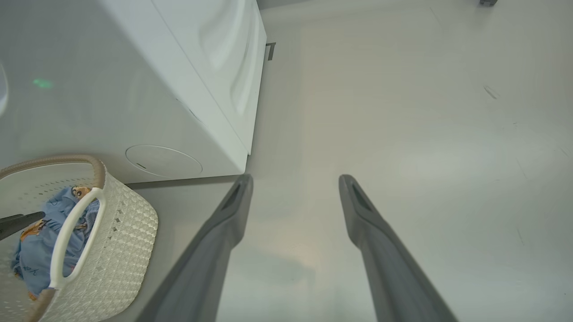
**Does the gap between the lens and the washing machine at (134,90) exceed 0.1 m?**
yes

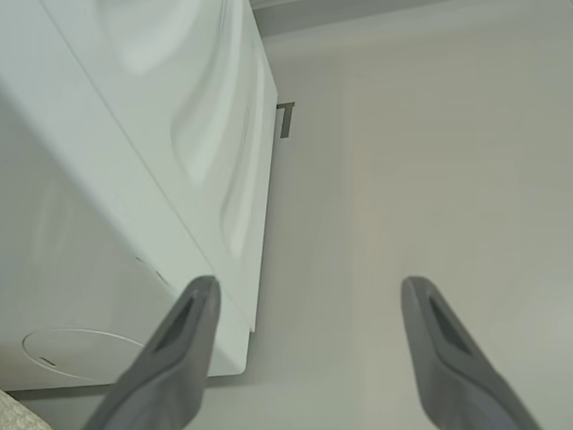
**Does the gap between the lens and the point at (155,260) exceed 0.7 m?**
no

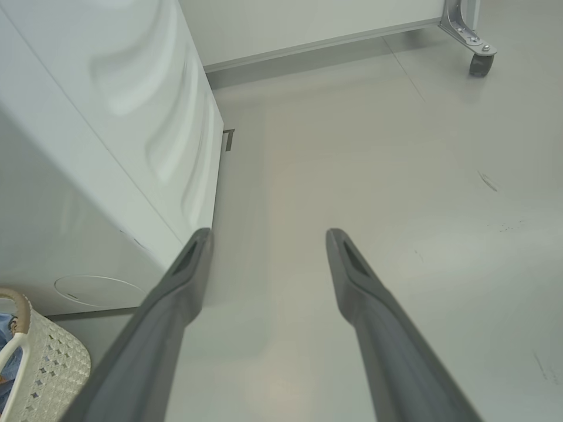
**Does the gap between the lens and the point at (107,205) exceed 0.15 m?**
yes

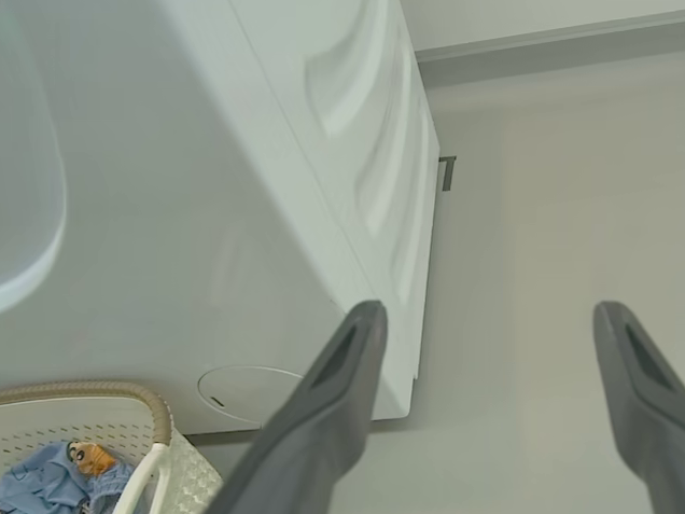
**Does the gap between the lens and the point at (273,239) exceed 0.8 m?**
no

